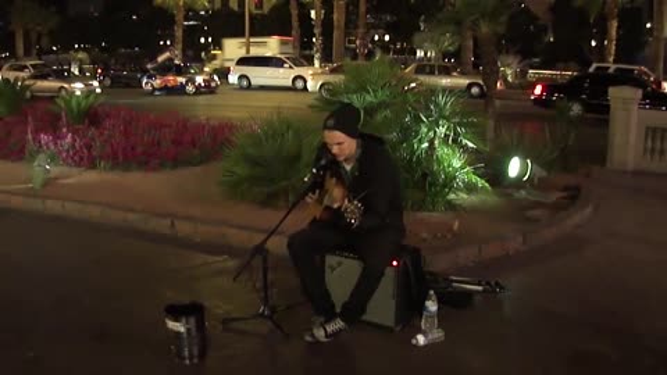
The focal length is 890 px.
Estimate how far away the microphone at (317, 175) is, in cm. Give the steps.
Edges: (328, 153), (308, 192)
True size across the view ≈ 29.5 cm
Size in pixels = √((328 − 308)² + (192 − 153)²) = 44 px
Distance from the camera = focal length × true size ÷ size in pixels = 890 × 29.5 ÷ 44 = 596.7 cm
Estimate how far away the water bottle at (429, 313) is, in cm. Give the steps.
Edges: (430, 290), (430, 331)
True size across the view ≈ 27.6 cm
Size in pixels = 331 − 290 = 41 px
Distance from the camera = focal length × true size ÷ size in pixels = 890 × 27.6 ÷ 41 = 599.1 cm
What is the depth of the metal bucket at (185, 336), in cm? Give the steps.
Edges: (183, 302), (188, 364)
True size across the view ≈ 39.1 cm
Size in pixels = √((188 − 183)² + (364 − 302)²) = 62 px
Distance from the camera = focal length × true size ÷ size in pixels = 890 × 39.1 ÷ 62 = 561.3 cm
